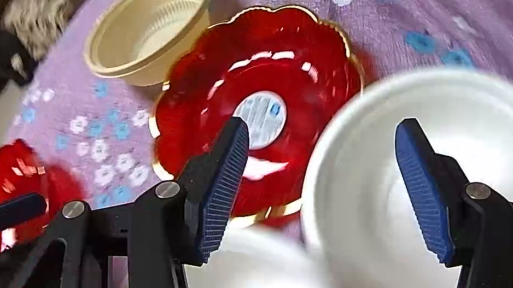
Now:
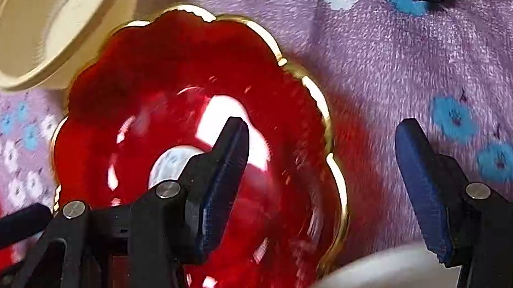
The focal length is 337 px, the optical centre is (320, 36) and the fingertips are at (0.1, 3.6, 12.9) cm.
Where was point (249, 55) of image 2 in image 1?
[296, 25]
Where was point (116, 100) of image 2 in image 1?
[205, 74]
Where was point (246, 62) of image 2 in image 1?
[294, 30]
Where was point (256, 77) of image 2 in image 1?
[301, 36]
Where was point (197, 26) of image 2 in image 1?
[265, 16]
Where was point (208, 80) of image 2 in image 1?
[272, 47]
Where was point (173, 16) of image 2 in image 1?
[247, 14]
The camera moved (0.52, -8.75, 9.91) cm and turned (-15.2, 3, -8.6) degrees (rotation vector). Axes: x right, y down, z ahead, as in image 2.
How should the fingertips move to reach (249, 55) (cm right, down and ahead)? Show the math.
In image 1: (296, 25)
Lens distortion: small
Corrected for the turn = (296, 25) rotated by (15.2, -3, 8.6) degrees = (286, -73)
Shift in y = -73 - 55 = -128 px
Pixels from centre = -73 - 36 = -109 px
Depth = (focal length * move down - pixels from centre * move ahead) / shift = (337 * (-8.75) - (-109) * 9.91) / (-128) = (-2948.75 - (-1080.19)) / (-128) = -1868.56 / (-128) = 14.6 cm
Right of the camera = (x - centre x) * depth / focal length = (249 - 320) * 14.6 / 337 = -3.1 cm
Down from the camera = (y - centre y) * depth / focal length = (55 - 36) * 14.6 / 337 = 0.8 cm
Offset = (right, down, depth) - fingertips = (-3.1, 0.8, 14.6) - (0.1, 3.6, 12.9) = (-3.2, -2.8, 1.7) cm
Would closing now pinch that exact spot? no
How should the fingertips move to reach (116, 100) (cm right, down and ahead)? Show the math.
In image 1: (205, 74)
Lens distortion: too large to triangulate
Depth ~ 15.7 cm
Right of the camera ~ -11.1 cm
Down from the camera ~ 3.5 cm
Offset = (right, down, depth) - fingertips = (-11.1, 3.5, 15.7) - (0.1, 3.6, 12.9) = (-11.2, -0.1, 2.8) cm
Would closing now pinch that exact spot? no
